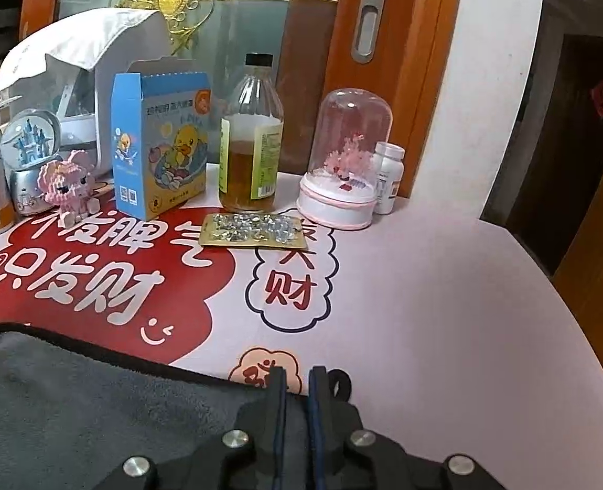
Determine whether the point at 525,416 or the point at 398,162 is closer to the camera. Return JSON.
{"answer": "point at 525,416"}
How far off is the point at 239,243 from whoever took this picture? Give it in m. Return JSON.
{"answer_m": 0.332}
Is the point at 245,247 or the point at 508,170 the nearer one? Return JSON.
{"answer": "point at 245,247"}
